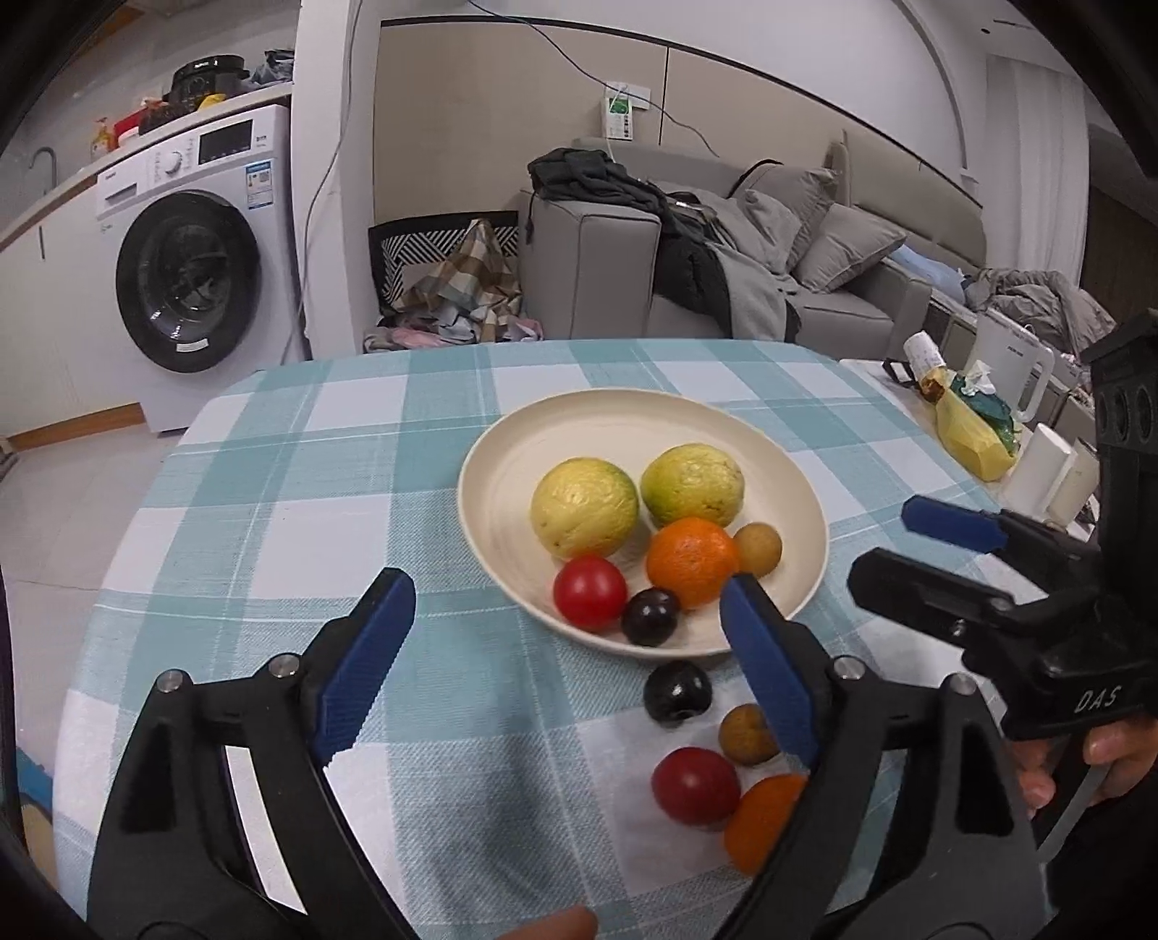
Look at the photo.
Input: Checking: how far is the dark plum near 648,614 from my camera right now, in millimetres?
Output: 161 millimetres
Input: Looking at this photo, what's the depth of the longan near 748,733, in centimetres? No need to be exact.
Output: 13 centimetres
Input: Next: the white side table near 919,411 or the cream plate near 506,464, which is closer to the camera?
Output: the cream plate
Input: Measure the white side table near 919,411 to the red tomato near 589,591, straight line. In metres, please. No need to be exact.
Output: 0.75 metres
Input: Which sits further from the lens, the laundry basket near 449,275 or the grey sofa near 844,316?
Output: the laundry basket
